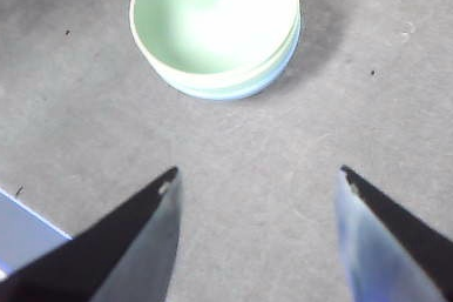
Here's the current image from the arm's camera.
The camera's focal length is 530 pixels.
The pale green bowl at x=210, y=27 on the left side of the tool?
Yes
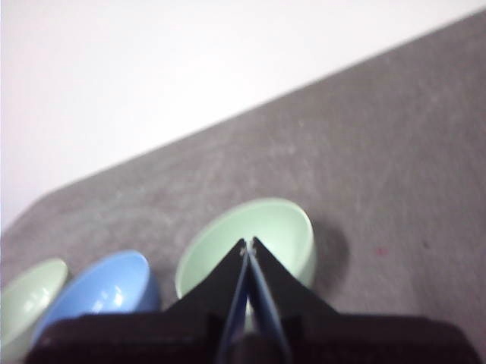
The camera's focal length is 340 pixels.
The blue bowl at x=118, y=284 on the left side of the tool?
Yes
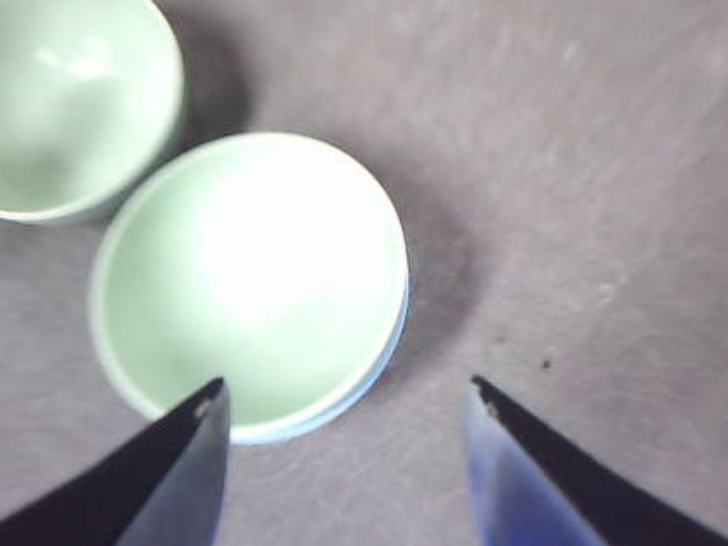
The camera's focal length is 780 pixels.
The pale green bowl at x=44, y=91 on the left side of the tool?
Yes
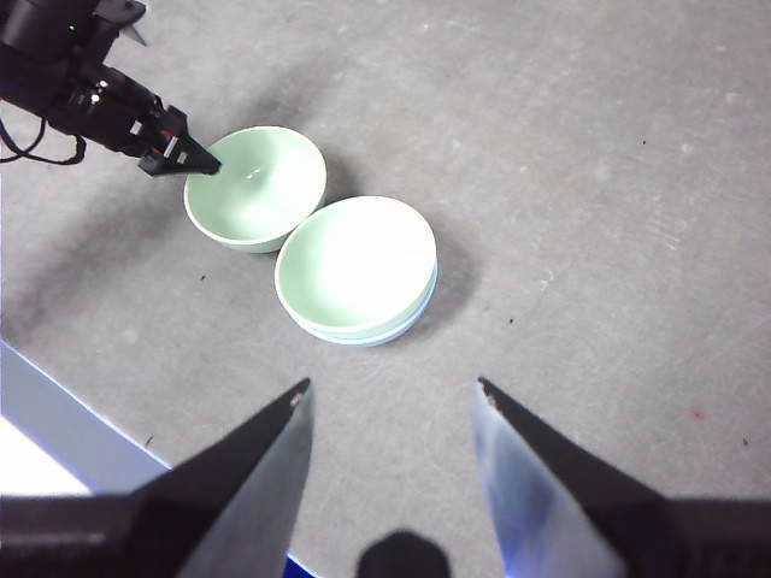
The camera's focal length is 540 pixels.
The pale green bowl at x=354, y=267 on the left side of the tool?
Yes
